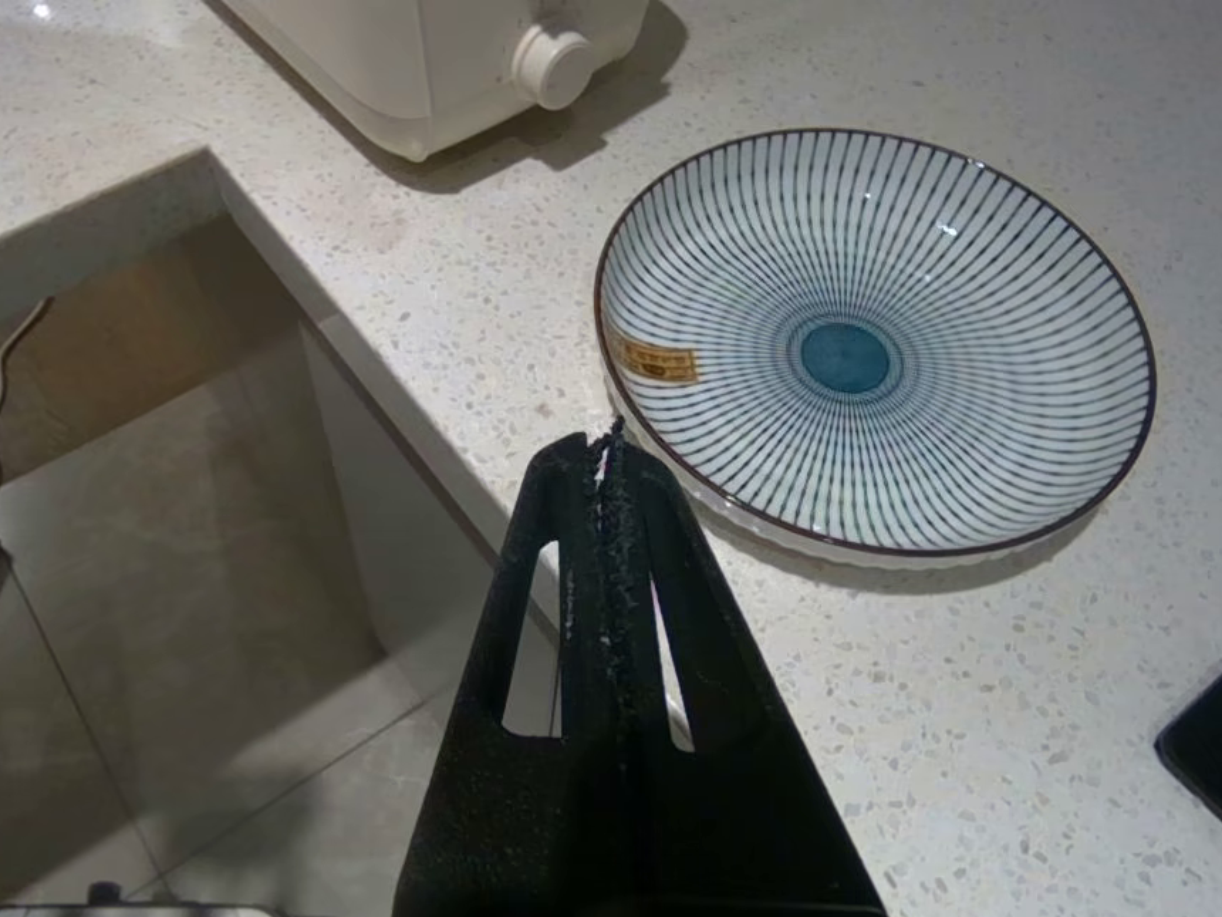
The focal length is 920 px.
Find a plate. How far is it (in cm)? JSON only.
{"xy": [871, 343], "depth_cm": 33.0}
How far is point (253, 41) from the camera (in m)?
0.432
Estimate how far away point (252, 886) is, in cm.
105.3
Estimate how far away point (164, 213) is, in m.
0.410
